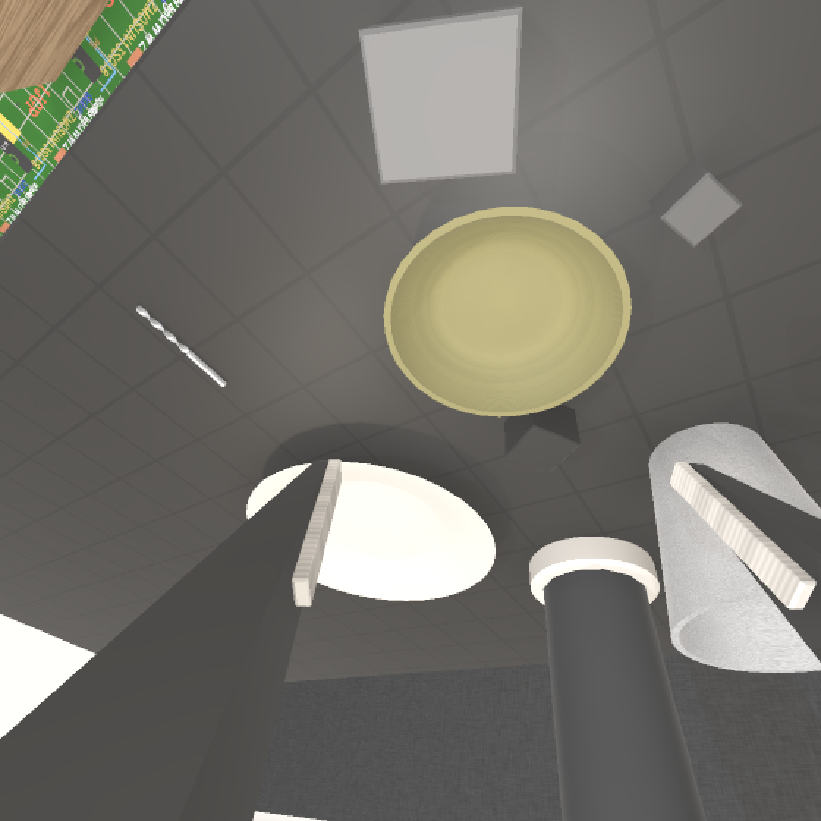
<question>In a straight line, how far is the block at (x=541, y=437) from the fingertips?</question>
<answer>5.3 in</answer>
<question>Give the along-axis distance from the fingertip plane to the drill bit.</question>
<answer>6.3 in</answer>
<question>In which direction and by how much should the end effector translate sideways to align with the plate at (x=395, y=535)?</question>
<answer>left by 1.2 in</answer>
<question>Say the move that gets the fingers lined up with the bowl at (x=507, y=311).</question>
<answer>right by 0.9 in, then up by 0.3 in</answer>
